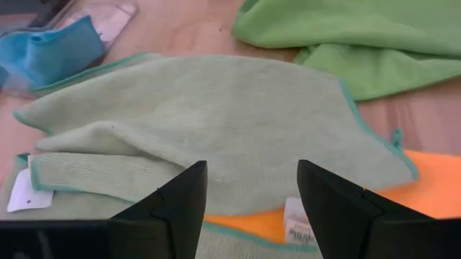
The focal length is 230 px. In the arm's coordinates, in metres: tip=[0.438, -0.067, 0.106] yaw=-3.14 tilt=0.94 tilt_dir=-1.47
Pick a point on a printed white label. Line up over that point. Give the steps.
Printed white label: pixel (297, 229)
Where the gripper would land: (261, 220)
Error right in the image ≈ 0.027 m
Error up in the image ≈ -0.010 m
Image right, in the arm's axes = (cos(yaw), sin(yaw)) = (cos(-3.14), sin(-3.14)) = (-1.000, -0.002)
Image up, in the arm's axes = (-sin(yaw), cos(yaw)) = (0.002, -1.000)
Move = error right × image right + error up × image up = 0.027 × (-1.000, -0.002) + (-0.010) × (0.002, -1.000) = (-0.027, 0.010) m
Target = tip + move = (0.438, -0.067) + (-0.027, 0.010) = (0.411, -0.057) m
Distance to move = √((-0.027)² + 0.010²) = 0.029 m
Lined up before moving (within 0.02 m)? 0.029 ≥ 0.02, so no
